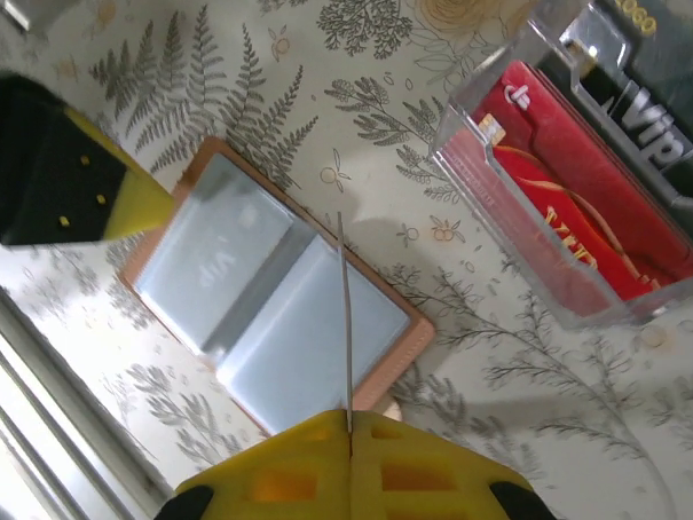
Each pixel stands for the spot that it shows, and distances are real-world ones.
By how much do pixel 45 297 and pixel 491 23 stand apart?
0.311 m

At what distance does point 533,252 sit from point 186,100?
0.203m

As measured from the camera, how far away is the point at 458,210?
207 millimetres

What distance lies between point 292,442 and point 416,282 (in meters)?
0.146

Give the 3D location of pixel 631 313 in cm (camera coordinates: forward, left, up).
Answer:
(17.7, -11.3, -2.1)

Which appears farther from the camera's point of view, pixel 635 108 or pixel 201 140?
pixel 201 140

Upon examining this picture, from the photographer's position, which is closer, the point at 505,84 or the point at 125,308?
the point at 505,84

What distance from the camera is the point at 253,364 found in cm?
23.2

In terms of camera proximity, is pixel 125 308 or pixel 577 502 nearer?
pixel 577 502

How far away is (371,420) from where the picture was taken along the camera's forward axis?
8.4 cm

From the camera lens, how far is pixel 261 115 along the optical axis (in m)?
0.238

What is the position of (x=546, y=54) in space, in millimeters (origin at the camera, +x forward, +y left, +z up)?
(150, -67, 69)

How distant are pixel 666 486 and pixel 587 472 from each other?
0.029 metres

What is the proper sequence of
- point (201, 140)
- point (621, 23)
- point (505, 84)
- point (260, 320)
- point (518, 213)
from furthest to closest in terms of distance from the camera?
point (201, 140) → point (260, 320) → point (518, 213) → point (505, 84) → point (621, 23)

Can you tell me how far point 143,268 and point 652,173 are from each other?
245 millimetres

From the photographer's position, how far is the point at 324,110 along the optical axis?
0.227m

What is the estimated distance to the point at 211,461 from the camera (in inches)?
10.02

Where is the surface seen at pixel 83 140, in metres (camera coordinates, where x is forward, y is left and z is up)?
(0.178, 0.106, 0.048)

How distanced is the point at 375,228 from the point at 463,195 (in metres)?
0.044

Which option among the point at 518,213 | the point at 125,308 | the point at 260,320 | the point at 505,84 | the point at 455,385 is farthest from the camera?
the point at 125,308

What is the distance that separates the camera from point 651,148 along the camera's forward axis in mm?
141

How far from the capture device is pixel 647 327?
183 mm

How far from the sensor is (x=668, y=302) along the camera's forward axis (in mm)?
181
